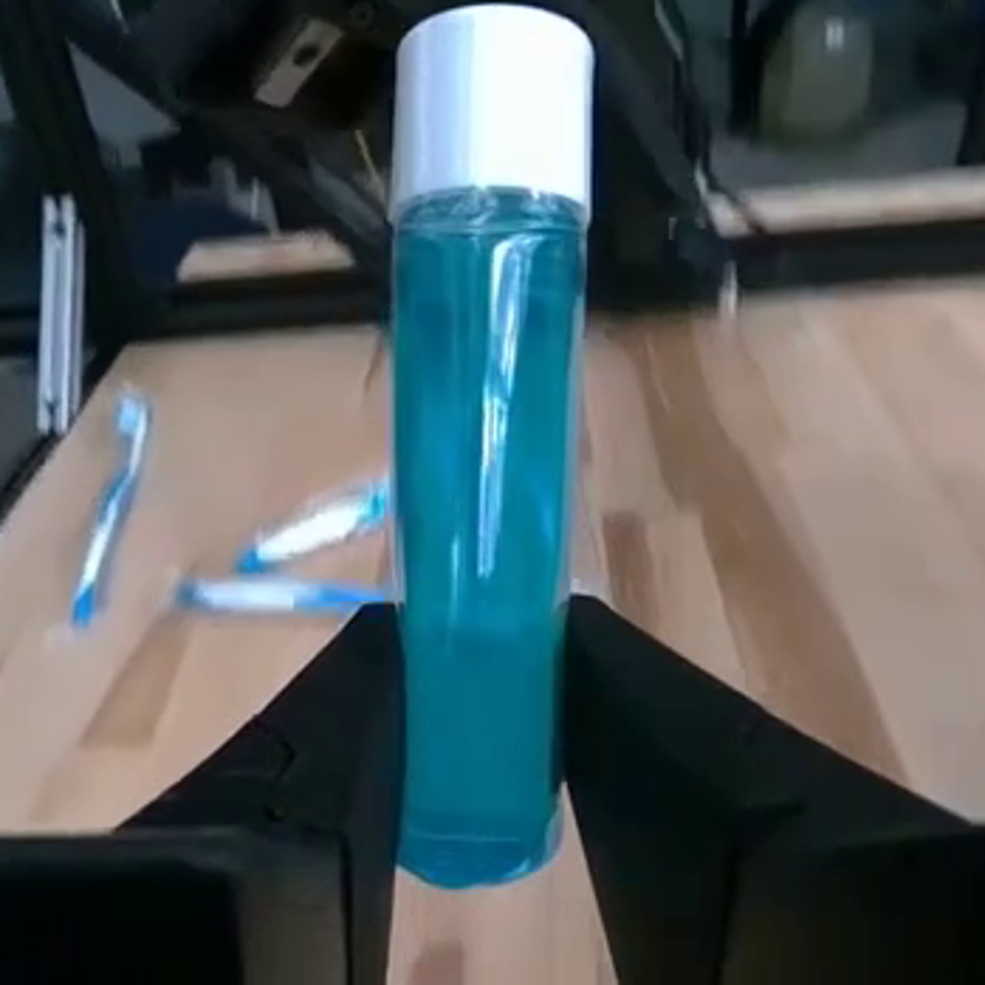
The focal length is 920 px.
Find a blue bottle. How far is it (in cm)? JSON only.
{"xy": [492, 63], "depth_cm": 9.4}
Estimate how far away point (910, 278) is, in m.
0.583
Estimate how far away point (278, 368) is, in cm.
59.7
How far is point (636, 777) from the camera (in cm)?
7.5
